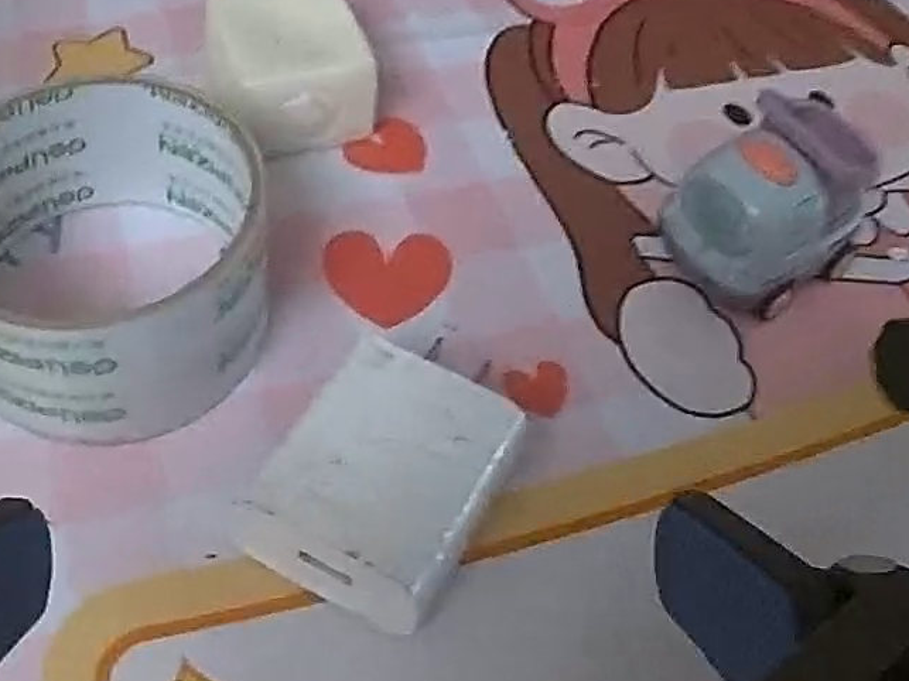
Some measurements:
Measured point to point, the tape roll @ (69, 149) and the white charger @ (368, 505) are 12.9 centimetres apart.
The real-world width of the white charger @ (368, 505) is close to 4.2 centimetres.
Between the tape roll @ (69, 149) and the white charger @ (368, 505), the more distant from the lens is the tape roll.
